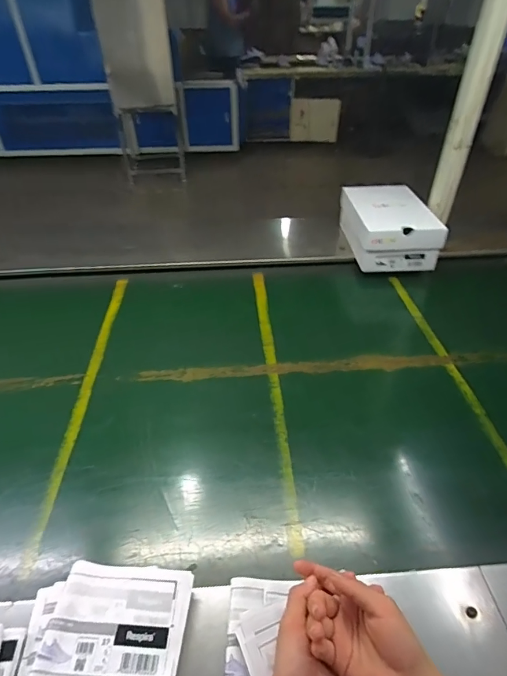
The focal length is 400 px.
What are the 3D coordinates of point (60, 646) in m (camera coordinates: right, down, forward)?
(-0.193, 0.308, 0.401)

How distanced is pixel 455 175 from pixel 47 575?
112.5 cm

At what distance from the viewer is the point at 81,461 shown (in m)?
0.625

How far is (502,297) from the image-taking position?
1.136 m

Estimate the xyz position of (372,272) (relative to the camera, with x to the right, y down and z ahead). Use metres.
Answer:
(0.310, -0.170, 1.048)

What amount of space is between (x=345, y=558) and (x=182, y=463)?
27.0 cm

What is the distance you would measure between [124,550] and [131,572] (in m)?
0.075

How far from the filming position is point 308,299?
1.327 m

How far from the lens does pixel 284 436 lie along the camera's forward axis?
2.190 ft

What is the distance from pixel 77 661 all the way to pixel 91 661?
14 millimetres

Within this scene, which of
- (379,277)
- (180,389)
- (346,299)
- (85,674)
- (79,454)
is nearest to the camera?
(85,674)

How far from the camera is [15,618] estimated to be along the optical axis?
0.439m

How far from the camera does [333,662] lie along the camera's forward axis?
1.232 feet

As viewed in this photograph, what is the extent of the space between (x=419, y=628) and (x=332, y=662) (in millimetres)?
137

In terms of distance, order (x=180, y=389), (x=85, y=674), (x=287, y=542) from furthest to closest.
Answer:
1. (x=180, y=389)
2. (x=287, y=542)
3. (x=85, y=674)

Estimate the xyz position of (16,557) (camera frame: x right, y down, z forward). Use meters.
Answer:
(-0.307, 0.285, 0.521)

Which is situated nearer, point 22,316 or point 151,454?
point 151,454

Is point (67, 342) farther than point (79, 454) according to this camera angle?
Yes

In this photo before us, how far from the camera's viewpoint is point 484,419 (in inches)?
27.13

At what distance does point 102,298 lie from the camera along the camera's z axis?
1041 millimetres

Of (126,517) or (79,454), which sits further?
(79,454)

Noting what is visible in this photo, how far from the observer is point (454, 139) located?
946 millimetres

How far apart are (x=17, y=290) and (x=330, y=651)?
1.007 metres
